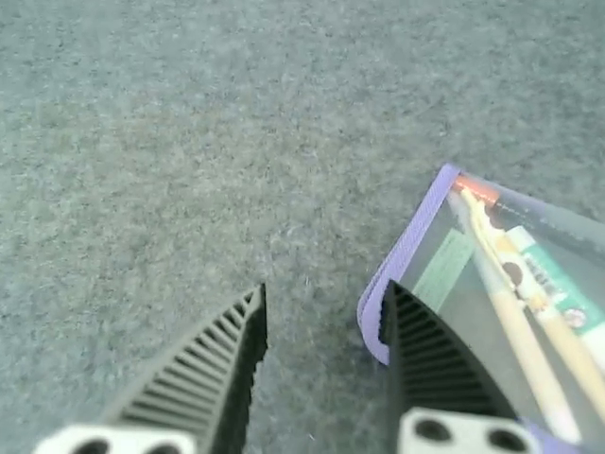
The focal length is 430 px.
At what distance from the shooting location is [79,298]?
9.12 inches

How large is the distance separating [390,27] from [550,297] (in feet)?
0.797

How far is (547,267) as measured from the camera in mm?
235

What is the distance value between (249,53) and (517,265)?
0.246 metres

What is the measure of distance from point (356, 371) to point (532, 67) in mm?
267

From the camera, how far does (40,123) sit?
11.79 inches

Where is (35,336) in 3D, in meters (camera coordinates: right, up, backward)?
(-0.137, -0.056, -0.221)

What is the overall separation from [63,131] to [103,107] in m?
0.032

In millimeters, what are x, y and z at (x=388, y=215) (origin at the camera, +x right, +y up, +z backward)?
(52, 8, -257)

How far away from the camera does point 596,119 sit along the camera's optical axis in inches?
11.65

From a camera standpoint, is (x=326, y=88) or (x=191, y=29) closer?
(x=326, y=88)

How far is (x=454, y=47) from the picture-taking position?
33.7 cm

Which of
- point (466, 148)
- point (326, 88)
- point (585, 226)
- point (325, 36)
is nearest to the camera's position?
point (585, 226)

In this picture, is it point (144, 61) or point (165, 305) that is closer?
point (165, 305)

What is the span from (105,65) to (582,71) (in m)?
0.363

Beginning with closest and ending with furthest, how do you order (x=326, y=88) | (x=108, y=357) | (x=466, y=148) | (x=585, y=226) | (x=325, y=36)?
(x=108, y=357) → (x=585, y=226) → (x=466, y=148) → (x=326, y=88) → (x=325, y=36)

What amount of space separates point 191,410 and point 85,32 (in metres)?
0.370

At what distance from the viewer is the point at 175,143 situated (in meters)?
0.289

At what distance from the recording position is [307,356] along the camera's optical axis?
0.215 meters

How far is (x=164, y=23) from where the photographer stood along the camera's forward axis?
35.8 centimetres

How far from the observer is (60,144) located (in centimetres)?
28.9

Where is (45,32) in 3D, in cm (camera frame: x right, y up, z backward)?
(-21.2, 16.2, -35.5)

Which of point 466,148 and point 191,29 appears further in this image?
point 191,29
